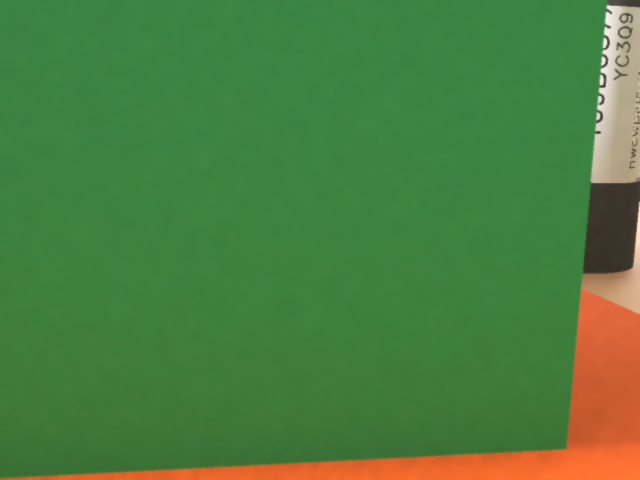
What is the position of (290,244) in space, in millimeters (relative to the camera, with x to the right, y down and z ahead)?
(-7, 1, 274)

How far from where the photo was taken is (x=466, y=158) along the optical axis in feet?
0.924

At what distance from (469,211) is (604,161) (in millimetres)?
250

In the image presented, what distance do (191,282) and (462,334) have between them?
68 millimetres

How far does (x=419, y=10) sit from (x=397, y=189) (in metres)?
0.041

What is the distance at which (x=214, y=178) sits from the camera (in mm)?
267

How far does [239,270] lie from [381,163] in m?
0.041

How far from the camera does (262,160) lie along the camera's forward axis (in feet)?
0.882

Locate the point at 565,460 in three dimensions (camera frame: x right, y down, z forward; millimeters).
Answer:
(60, 54, 296)

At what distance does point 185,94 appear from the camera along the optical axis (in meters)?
0.262

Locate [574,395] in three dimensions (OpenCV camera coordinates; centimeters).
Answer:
(7.4, 4.5, 34.9)

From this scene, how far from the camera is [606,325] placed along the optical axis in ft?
1.424

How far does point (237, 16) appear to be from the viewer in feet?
0.858

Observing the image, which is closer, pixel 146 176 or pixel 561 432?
pixel 146 176

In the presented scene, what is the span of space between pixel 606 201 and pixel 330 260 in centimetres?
27.3

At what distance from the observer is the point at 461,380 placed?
292mm

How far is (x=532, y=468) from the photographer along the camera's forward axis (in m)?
0.289

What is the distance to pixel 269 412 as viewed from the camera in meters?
0.281

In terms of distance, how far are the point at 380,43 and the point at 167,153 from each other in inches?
2.13

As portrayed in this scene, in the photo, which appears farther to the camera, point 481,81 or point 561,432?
point 561,432
